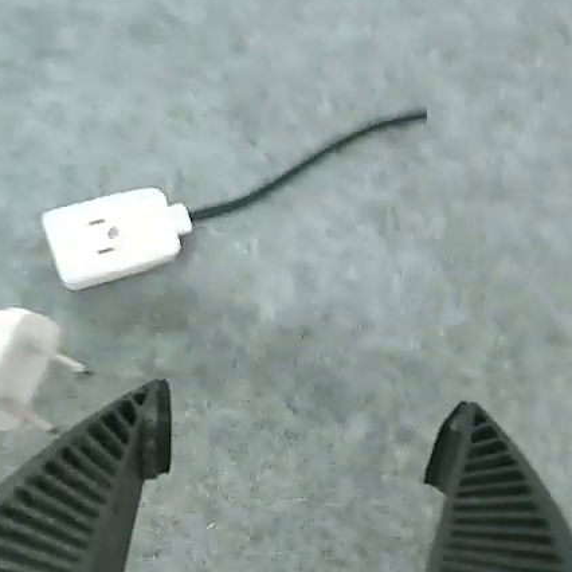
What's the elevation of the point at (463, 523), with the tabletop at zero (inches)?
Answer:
approximately 6.5 inches
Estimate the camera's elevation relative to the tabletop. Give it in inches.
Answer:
approximately 10.2 inches
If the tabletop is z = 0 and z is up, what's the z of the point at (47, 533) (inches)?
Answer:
approximately 6.4 inches
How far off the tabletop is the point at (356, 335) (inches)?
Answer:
approximately 0.0 inches
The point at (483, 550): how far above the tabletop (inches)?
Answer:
approximately 6.7 inches
